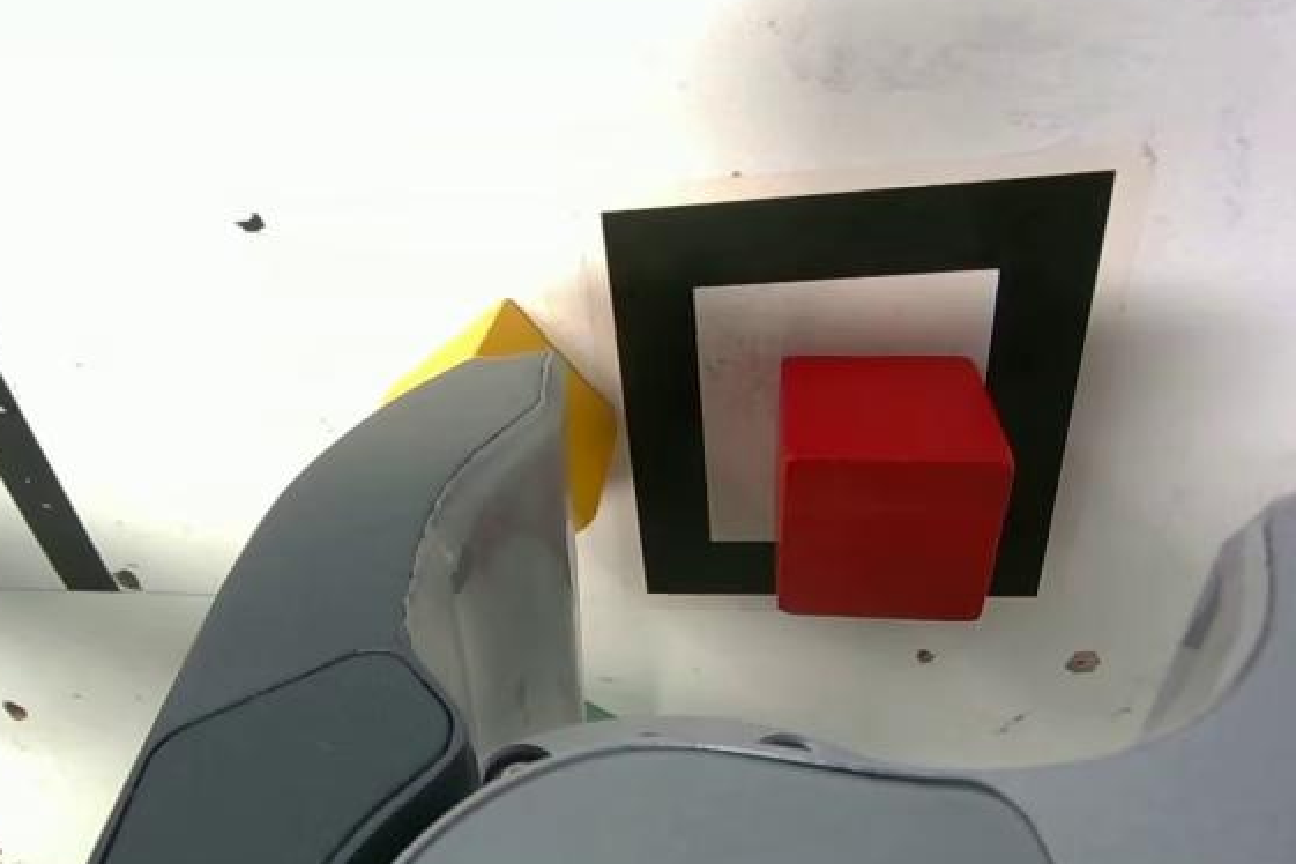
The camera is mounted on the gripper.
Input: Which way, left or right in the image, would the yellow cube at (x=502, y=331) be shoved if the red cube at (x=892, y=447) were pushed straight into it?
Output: left
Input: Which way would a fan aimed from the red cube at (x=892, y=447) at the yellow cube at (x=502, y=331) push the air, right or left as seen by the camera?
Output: left
